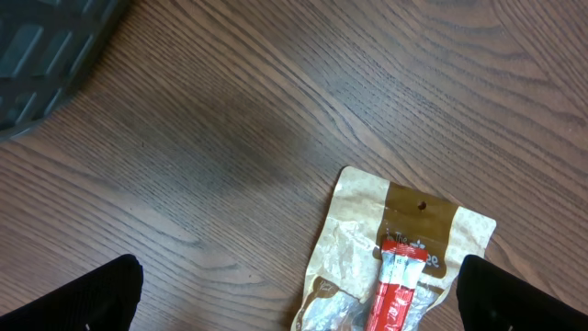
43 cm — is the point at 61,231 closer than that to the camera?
yes
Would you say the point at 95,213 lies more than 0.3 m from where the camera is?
no
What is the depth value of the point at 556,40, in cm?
about 23.1 cm
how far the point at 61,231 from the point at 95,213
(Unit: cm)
about 3.3 cm
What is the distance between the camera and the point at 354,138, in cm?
about 24.0 cm
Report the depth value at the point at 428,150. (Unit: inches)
about 9.7 in
